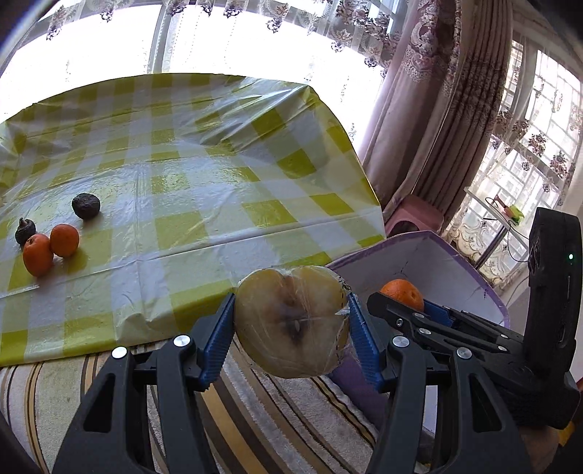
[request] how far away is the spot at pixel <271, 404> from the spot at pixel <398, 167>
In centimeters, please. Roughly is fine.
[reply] 115 cm.
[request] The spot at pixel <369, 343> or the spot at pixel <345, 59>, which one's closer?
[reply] The spot at pixel <369, 343>.
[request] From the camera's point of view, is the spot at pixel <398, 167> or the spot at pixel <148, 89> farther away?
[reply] The spot at pixel <398, 167>.
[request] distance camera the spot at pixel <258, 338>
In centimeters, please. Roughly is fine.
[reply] 10 cm.
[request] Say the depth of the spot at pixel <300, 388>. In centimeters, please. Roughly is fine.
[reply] 14 cm.
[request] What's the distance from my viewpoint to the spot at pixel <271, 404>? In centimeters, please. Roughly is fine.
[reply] 12 cm.
